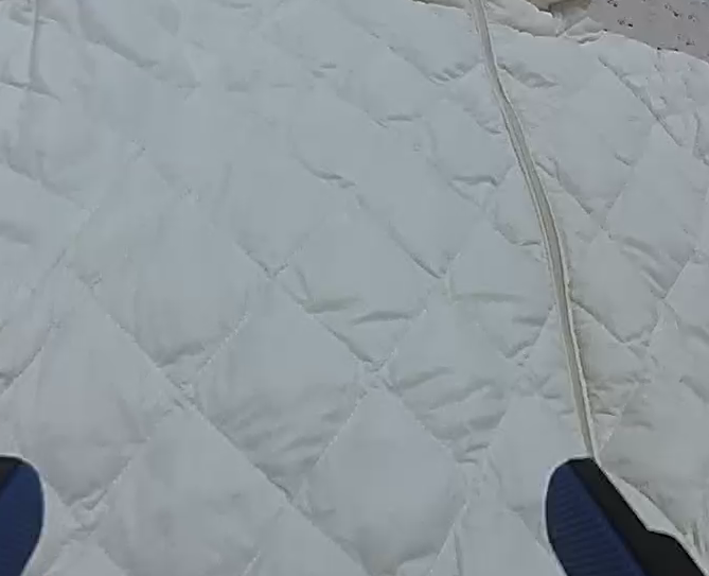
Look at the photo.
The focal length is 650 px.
Measured in 3D, the distance from point (x=215, y=28) to point (x=519, y=111) is 143 millimeters.
The distance from the camera to point (x=670, y=256) exceeds that to point (x=178, y=223) by 52 millimeters.
The camera is separated from point (x=158, y=507) by 163 millimeters.
The distance between the lens and point (x=519, y=111) is 292 millimeters.
Point (x=705, y=402) has a depth from the camera of 226 millimeters.
